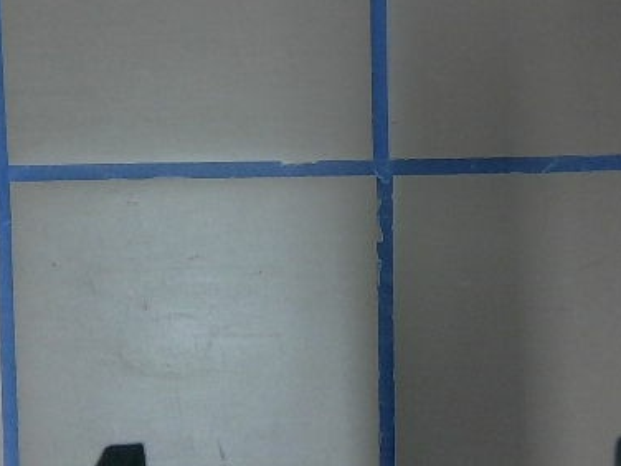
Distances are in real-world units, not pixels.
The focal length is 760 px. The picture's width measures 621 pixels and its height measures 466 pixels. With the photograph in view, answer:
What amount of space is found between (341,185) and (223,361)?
0.442 feet

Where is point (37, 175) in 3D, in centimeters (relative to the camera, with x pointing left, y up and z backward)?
(17.2, 3.6, -48.3)

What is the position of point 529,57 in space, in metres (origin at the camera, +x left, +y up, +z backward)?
(-0.135, 0.108, -0.463)

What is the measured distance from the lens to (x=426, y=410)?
49.6 cm

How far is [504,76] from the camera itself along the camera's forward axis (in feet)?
1.526

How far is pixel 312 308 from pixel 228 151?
0.369 feet

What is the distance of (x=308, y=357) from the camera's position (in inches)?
19.42

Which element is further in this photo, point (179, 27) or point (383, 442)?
point (383, 442)

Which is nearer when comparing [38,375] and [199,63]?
[199,63]

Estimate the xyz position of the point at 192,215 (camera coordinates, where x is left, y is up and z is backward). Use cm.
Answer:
(7.4, 1.1, -48.3)

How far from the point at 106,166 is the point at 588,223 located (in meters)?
0.304

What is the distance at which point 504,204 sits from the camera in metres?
0.476

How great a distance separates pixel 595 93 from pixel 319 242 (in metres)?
0.194

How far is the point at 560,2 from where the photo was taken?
0.458 meters

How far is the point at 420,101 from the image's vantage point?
46.9cm

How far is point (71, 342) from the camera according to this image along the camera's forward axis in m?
0.497

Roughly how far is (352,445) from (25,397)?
8.37 inches

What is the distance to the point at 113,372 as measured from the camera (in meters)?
0.499

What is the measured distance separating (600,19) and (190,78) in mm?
255

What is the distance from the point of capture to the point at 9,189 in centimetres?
48.4

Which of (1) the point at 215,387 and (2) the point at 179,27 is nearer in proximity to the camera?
(2) the point at 179,27
